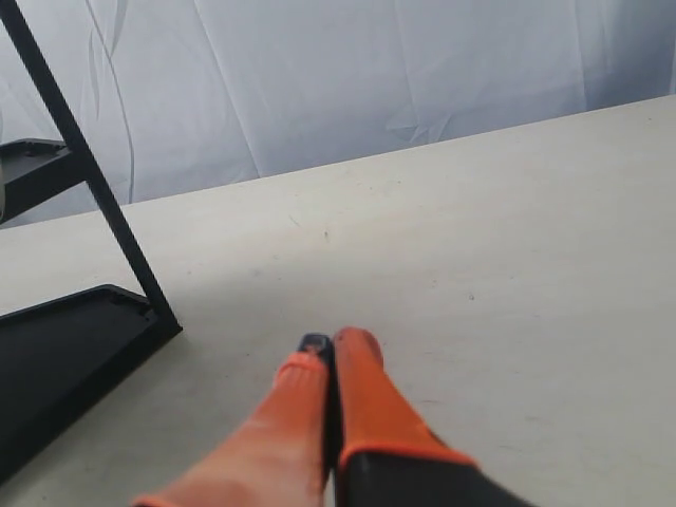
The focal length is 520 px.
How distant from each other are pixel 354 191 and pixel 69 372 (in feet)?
1.028

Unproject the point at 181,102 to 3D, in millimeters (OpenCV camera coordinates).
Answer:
(-206, -170, 692)

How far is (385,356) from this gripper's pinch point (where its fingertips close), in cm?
24.0

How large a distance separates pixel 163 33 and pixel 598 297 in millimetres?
569

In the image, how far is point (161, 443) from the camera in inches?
13.41

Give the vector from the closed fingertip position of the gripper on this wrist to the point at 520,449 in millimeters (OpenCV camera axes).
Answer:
(96, 82, 155)

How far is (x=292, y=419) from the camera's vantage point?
79 millimetres

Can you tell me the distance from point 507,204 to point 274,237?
0.225 metres

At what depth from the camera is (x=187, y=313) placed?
454 mm

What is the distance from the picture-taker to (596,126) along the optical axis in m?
0.548

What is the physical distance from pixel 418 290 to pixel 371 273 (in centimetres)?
5.0

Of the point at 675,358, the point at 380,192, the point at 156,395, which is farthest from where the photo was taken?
the point at 380,192

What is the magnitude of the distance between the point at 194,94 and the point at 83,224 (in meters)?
0.221

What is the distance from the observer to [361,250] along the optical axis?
1.523 feet

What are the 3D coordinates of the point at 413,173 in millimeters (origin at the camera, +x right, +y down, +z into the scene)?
(83, -63, 561)

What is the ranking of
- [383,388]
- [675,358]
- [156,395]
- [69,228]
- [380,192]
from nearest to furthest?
[383,388] < [675,358] < [156,395] < [380,192] < [69,228]

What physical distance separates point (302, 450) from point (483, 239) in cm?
38.4

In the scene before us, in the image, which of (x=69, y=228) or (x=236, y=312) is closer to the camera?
(x=236, y=312)

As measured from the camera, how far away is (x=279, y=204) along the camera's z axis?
22.87 inches

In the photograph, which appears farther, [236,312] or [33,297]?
[33,297]

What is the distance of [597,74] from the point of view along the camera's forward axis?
2.073ft

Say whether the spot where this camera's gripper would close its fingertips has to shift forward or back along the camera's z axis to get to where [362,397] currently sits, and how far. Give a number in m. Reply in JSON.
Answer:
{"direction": "back", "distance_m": 0.035}

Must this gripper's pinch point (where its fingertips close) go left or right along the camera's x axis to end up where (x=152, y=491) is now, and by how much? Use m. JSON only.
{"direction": "left", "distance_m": 0.109}

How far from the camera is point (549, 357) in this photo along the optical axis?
12.52 inches

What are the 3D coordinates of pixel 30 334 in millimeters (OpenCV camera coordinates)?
(-272, 91, 467)

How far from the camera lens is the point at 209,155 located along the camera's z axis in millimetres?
726
